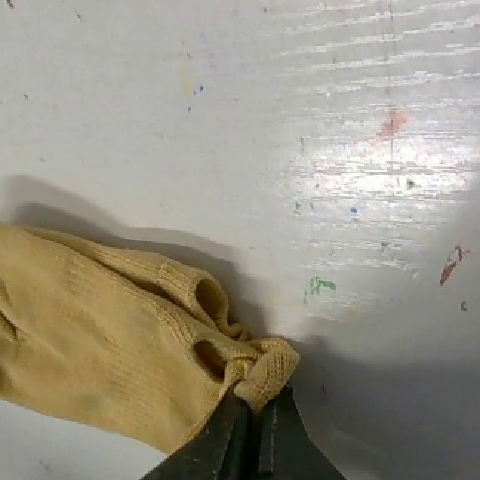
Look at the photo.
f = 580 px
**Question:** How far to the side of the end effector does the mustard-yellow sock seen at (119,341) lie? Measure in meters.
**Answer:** left 0.041

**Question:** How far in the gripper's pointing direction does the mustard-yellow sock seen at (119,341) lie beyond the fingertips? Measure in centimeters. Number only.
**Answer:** 2.2

